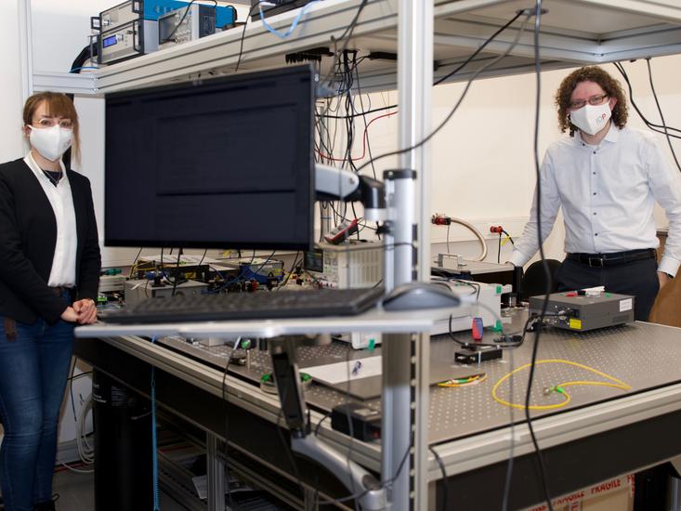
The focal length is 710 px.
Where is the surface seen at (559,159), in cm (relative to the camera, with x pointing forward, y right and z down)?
(283, 87, -38)

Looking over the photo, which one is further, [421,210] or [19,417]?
[19,417]

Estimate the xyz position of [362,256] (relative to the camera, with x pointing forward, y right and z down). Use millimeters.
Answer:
(2036, 64, 4)

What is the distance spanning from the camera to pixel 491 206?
485 centimetres

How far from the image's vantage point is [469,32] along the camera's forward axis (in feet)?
5.49

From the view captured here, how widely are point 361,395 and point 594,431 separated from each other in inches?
18.9

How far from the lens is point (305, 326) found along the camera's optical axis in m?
0.88

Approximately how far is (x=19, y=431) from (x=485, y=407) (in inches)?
61.2

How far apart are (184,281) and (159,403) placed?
46 centimetres

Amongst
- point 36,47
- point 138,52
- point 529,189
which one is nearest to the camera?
point 138,52

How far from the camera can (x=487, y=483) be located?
135cm

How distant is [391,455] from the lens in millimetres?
1215

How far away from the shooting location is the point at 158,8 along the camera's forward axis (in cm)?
271

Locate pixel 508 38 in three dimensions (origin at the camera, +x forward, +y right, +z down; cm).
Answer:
(174, 41, -53)

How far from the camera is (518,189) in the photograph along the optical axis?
5.00m

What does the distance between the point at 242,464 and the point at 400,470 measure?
1066mm

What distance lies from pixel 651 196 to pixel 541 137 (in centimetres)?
247

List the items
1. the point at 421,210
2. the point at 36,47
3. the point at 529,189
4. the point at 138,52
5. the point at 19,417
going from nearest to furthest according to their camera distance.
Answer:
the point at 421,210
the point at 19,417
the point at 138,52
the point at 36,47
the point at 529,189

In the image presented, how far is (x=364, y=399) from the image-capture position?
146cm

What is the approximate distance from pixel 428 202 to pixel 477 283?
970mm

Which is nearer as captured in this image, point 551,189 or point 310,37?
point 310,37

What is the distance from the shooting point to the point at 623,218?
107 inches

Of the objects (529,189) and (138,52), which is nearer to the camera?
(138,52)
